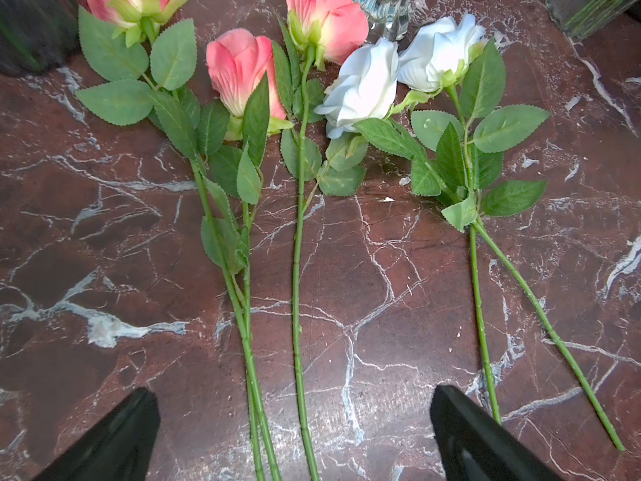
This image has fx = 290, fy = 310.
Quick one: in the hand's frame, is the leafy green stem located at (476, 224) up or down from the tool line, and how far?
3.4 centimeters down
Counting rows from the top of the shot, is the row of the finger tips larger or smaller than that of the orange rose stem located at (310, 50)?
larger
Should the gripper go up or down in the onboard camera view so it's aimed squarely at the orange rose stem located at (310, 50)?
up
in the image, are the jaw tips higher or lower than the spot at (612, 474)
higher
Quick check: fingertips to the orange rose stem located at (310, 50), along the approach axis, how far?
approximately 24.1 centimeters
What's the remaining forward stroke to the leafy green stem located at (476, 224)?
approximately 19.1 centimeters
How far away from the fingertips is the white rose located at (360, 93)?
approximately 20.1 centimeters
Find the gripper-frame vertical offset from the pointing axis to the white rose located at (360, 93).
7.5 centimeters up
